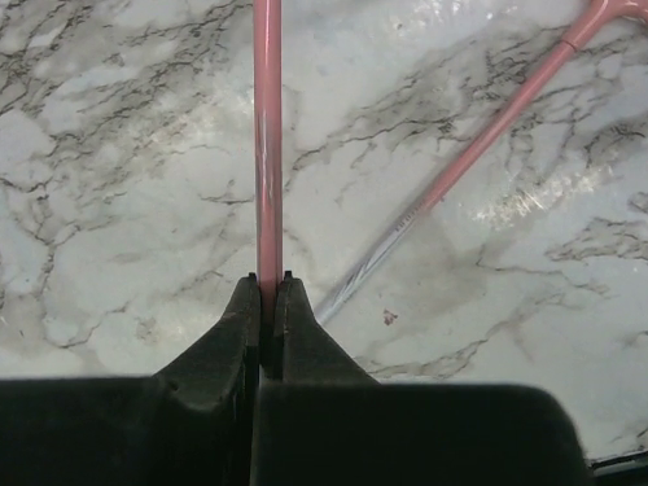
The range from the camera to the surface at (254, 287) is 13.5 centimetres.
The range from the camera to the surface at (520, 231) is 24.2 centimetres.
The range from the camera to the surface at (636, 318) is 24.8 centimetres.
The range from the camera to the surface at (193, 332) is 27.2 centimetres.
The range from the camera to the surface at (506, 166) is 23.4 centimetres.
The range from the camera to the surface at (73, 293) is 27.3 centimetres.
